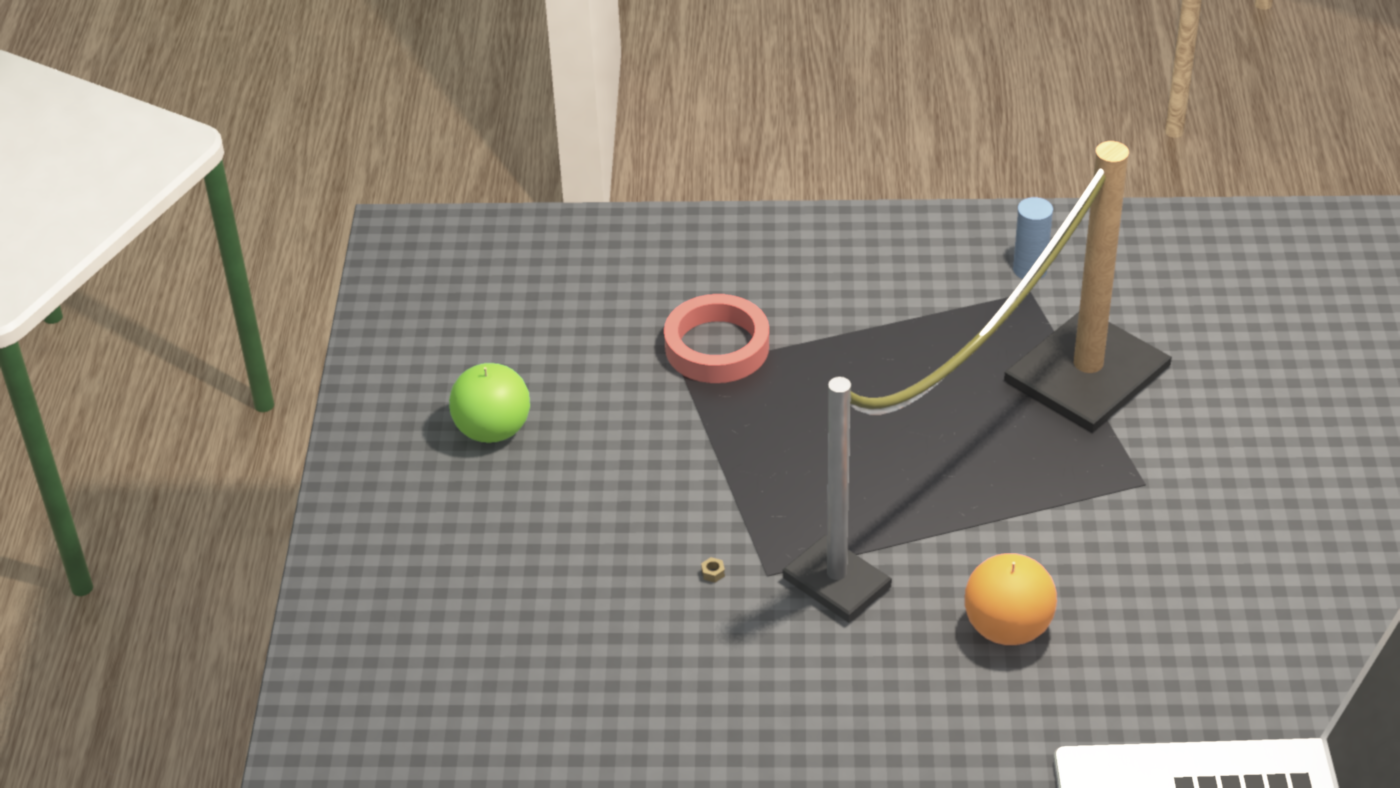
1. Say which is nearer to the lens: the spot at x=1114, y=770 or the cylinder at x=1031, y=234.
spot at x=1114, y=770
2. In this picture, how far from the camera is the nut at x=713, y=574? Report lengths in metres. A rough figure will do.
2.2
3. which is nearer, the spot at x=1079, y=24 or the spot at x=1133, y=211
spot at x=1133, y=211
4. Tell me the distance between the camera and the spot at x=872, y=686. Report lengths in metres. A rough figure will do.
2.1
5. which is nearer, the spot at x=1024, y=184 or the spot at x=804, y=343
spot at x=804, y=343
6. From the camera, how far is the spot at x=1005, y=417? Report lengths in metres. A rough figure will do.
2.3
